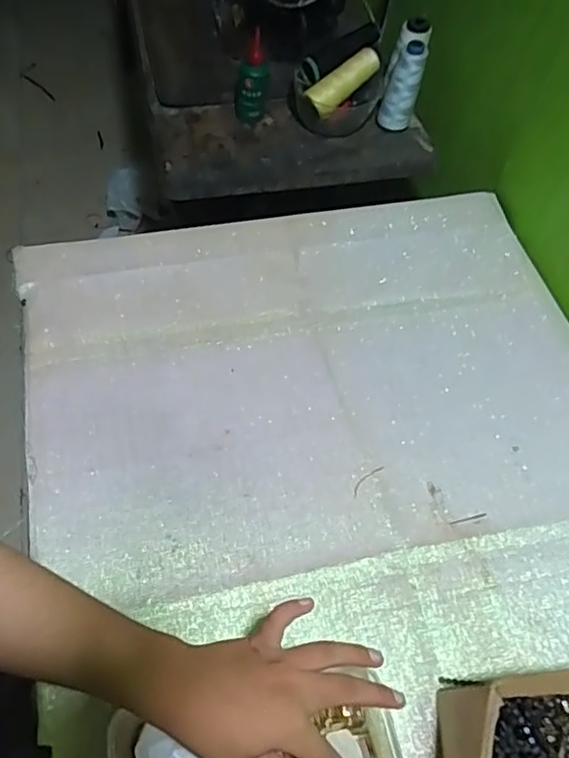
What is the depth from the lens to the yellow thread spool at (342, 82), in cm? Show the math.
Edges: (312, 105), (378, 55)
Actual span across the line of sight ≈ 11.1 cm
Span in the image = √((378 - 312)² + (105 - 55)²) = 83 px
Focal length ≈ 580 px
Depth = focal length · actual span / span in the image = 580 · 11.1 / 83 = 77.6 cm
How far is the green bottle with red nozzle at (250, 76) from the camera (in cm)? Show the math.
Edges: (259, 27), (245, 123)
Actual span across the line of sight ≈ 13.1 cm
Span in the image = √((259 - 245)² + (123 - 27)²) = 97 px
Depth = focal length · actual span / span in the image = 580 · 13.1 / 97 = 78.3 cm
